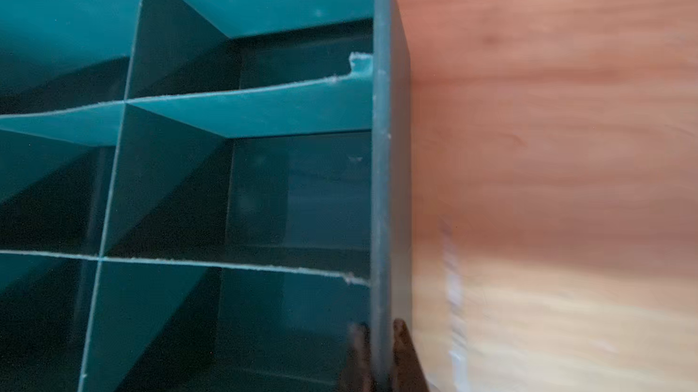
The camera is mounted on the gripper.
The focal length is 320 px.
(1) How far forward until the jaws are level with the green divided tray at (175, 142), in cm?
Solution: Around 7.8 cm.
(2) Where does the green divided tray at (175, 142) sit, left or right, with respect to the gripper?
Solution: Left.
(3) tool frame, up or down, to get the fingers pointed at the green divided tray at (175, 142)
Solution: Up.
